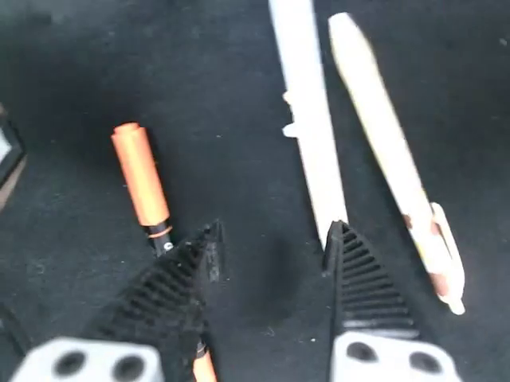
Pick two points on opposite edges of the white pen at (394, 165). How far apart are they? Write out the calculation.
True size ≈ 1.2 cm
Opposite edges: (382, 171), (411, 158)
Size in the image = √((411 - 382)² + (171 - 158)²) = 32 px
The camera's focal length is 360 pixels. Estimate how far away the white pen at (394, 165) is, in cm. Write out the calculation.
Distance from the camera = focal length × true size / size in the image = 360 × 1.2 / 32 = 13.5 cm
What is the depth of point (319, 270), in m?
0.17
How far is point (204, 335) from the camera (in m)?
0.18
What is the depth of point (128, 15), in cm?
13.7
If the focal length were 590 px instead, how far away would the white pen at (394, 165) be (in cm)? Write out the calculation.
Distance from the camera = focal length × true size / size in the image = 590 × 1.2 / 32 = 22.1 cm
